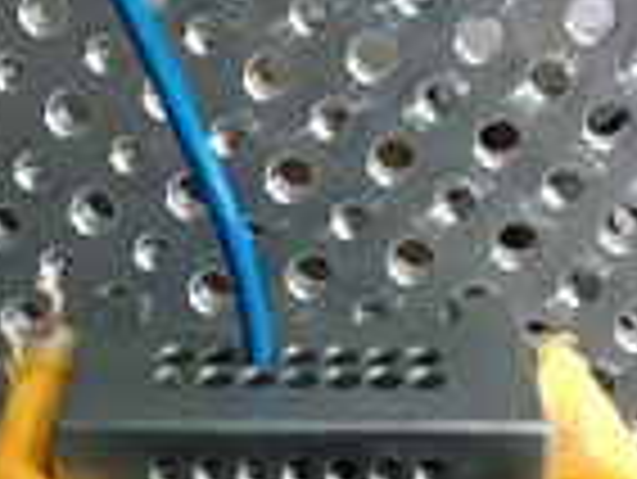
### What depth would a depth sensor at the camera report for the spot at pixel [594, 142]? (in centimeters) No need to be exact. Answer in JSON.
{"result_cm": 25}

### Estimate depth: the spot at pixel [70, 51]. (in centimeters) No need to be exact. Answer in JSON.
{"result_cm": 26}

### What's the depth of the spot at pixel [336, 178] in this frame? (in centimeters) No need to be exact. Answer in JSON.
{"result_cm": 26}

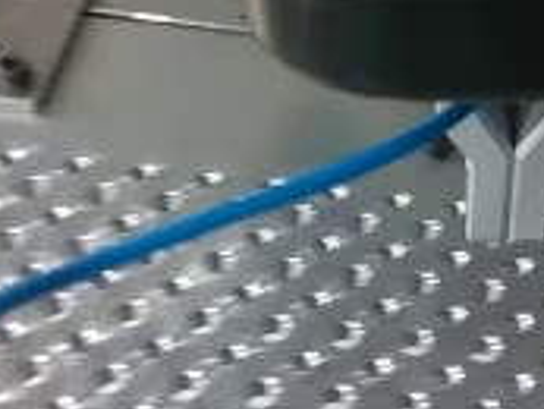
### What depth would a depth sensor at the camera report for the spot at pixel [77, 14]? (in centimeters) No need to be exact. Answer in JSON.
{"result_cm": 35}

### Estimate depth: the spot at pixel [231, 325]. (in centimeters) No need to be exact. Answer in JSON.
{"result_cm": 28}

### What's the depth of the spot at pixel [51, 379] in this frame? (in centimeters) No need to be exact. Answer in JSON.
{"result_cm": 27}

